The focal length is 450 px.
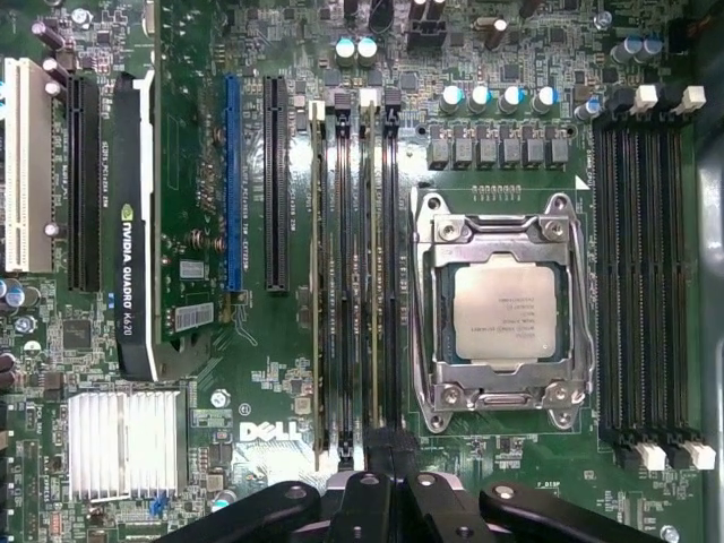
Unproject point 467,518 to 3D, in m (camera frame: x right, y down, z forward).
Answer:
(0.023, 0.050, 0.093)

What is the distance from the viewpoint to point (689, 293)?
197mm

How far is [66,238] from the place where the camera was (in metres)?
0.191

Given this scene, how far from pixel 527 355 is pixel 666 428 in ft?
0.225

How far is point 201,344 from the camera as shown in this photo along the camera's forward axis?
0.532 feet

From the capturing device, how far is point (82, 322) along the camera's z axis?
19.0cm

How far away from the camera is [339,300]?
192 millimetres

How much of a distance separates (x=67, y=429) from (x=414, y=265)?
0.540 feet

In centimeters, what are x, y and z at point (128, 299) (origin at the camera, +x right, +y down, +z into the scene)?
(-6.4, 0.6, 12.3)

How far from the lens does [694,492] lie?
0.643ft

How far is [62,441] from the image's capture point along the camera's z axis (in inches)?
7.48

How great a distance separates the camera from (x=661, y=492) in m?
0.196

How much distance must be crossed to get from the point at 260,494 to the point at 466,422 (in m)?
0.116

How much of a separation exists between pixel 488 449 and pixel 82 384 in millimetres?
177

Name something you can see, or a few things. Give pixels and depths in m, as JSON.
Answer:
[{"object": "black graphics card", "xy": [134, 215], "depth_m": 0.123}, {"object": "processor socket", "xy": [503, 307], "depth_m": 0.188}, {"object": "finned heatsink", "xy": [122, 442], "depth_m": 0.181}]
